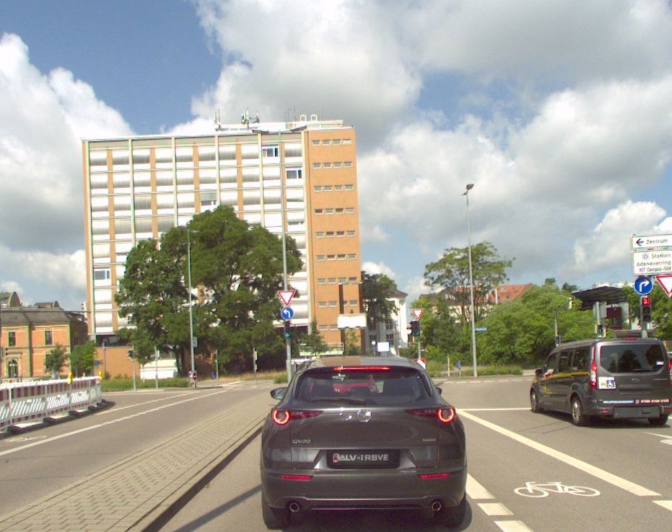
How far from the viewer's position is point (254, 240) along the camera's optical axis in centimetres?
7135

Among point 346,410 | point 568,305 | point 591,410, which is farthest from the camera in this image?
point 568,305

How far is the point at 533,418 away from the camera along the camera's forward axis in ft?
45.5

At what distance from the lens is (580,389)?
12264 millimetres

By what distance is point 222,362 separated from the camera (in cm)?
6522

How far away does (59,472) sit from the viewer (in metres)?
8.17

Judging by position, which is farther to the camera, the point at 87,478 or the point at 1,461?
the point at 1,461

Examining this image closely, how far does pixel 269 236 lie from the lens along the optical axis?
242 feet

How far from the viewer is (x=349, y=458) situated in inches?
185

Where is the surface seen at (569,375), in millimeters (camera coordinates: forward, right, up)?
(12984, 5053, -2370)

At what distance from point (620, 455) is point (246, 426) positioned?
697 cm

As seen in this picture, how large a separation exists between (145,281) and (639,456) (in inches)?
2431

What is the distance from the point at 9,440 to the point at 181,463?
7425 mm

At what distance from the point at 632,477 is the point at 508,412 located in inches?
336

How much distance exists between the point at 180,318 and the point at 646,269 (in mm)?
50842

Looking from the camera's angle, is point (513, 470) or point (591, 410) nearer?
point (513, 470)

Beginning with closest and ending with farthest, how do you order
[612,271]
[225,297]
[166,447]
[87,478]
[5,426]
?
[87,478]
[166,447]
[5,426]
[612,271]
[225,297]

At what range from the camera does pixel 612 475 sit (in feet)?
23.4

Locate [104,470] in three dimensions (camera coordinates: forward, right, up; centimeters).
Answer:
(738, -300, -260)

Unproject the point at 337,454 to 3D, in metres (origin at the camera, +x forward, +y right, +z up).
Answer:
(5.02, 0.00, -1.61)

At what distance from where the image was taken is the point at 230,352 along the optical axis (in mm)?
65233

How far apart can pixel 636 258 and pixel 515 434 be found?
11773mm

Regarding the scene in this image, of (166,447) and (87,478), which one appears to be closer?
(87,478)
